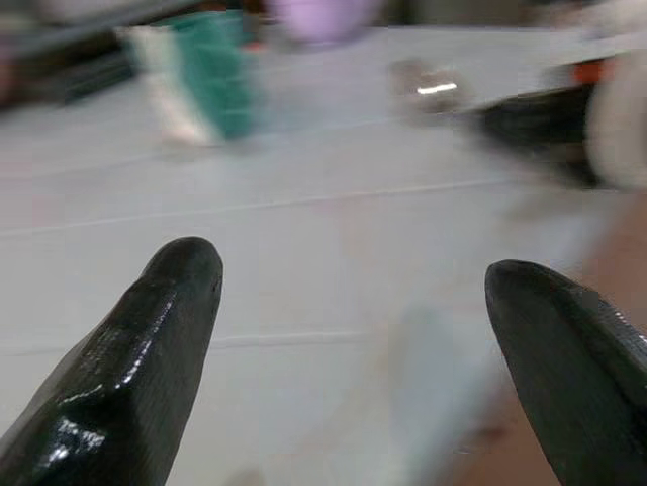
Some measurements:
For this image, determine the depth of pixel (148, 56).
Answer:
Approximately 0.306 m.
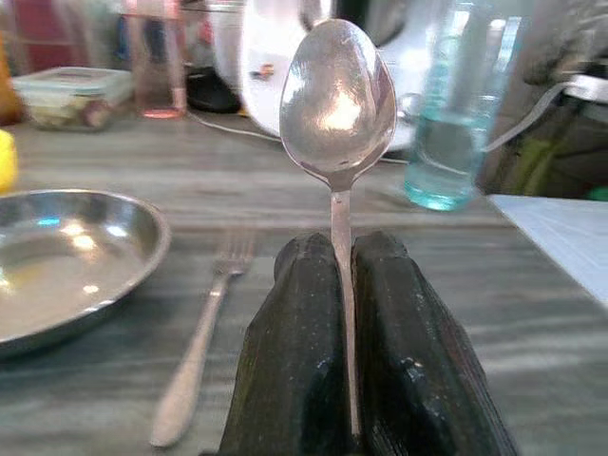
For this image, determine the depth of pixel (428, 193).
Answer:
Approximately 0.379 m.
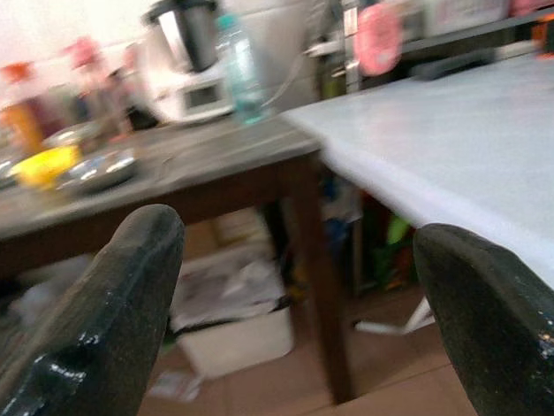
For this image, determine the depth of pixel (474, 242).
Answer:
Approximately 0.081 m.
